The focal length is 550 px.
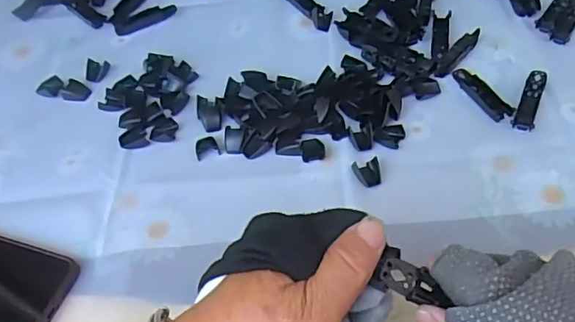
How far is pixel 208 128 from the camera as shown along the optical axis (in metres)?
0.47

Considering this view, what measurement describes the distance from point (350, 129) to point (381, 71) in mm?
76

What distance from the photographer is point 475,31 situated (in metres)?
0.49

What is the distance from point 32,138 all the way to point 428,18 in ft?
1.23

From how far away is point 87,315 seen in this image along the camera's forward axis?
379mm

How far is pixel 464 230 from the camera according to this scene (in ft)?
1.27

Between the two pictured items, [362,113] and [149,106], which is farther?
[149,106]

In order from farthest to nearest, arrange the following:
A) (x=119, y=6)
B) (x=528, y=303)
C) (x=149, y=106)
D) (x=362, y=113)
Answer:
(x=119, y=6)
(x=149, y=106)
(x=362, y=113)
(x=528, y=303)

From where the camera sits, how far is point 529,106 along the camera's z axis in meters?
0.43

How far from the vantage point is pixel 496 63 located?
1.549ft

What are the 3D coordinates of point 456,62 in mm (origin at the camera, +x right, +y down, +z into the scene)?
(148, -86, 474)

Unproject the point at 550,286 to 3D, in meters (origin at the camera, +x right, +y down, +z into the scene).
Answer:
(0.105, 0.050, 0.215)

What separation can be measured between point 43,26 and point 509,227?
0.49 meters

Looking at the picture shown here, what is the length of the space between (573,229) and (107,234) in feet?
1.09

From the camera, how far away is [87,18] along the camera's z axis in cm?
57.7

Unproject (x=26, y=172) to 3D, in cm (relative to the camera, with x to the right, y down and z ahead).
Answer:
(-21.6, 0.9, 46.7)

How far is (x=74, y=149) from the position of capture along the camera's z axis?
47.4cm

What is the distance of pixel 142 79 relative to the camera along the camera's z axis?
1.672 feet

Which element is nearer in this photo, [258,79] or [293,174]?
[293,174]

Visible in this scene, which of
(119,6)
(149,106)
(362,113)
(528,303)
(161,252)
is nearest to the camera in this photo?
(528,303)

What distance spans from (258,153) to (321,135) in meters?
0.05

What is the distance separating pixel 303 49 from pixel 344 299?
328 millimetres

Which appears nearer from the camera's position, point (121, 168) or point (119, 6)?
point (121, 168)
